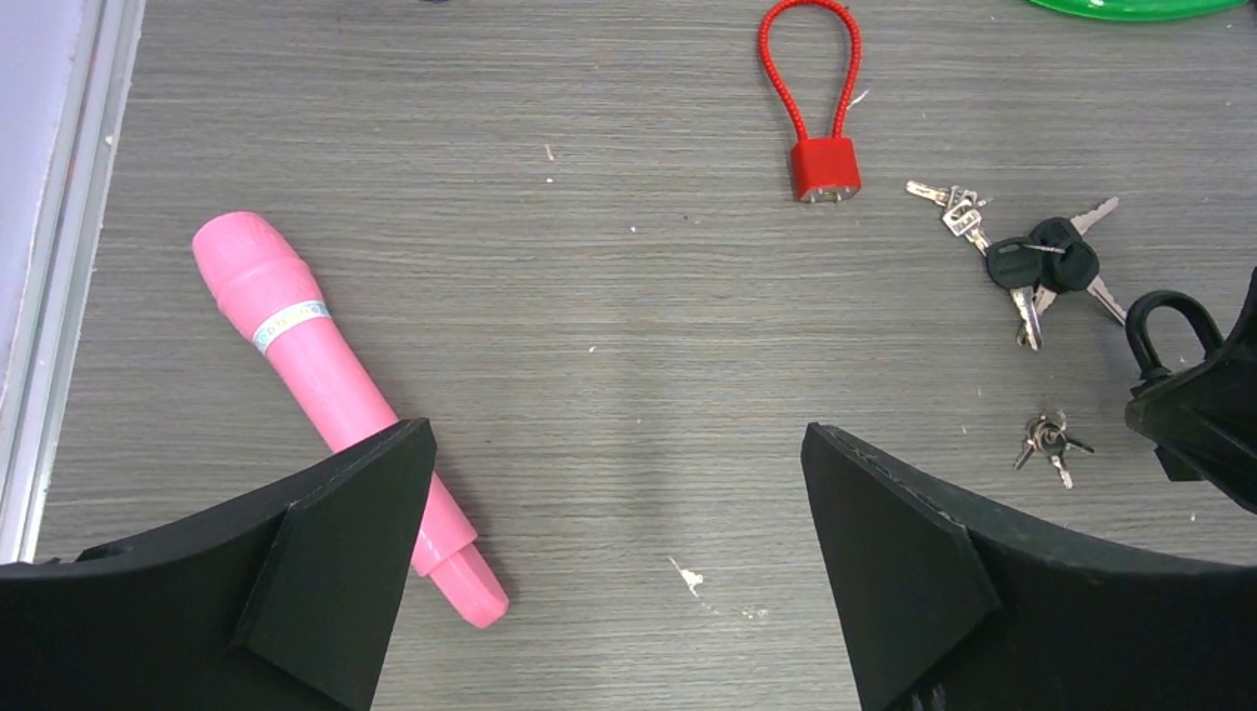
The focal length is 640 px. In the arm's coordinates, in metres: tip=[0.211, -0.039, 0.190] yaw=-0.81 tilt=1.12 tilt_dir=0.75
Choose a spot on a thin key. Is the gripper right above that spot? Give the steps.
Thin key: pixel (1014, 262)
Going straight down, the gripper lands at: (608, 481)
Error right in the picture ≈ 0.225 m
Error up in the picture ≈ 0.119 m
Picture right, in the arm's axes = (cos(yaw), sin(yaw)) = (cos(-0.81), sin(-0.81)) = (0.689, -0.724)
Picture up, in the arm's axes = (-sin(yaw), cos(yaw)) = (0.724, 0.689)
Move = error right * picture right + error up * picture up = 0.225 * (0.689, -0.724) + 0.119 * (0.724, 0.689) = (0.241, -0.081) m
Goal = tip + move = (0.211, -0.039) + (0.241, -0.081) = (0.452, -0.120) m
Length of the move = sqrt(0.241^2 + (-0.081)^2) = 0.254 m
Lined up (within 0.02 m)? 0.254 >= 0.02, so no
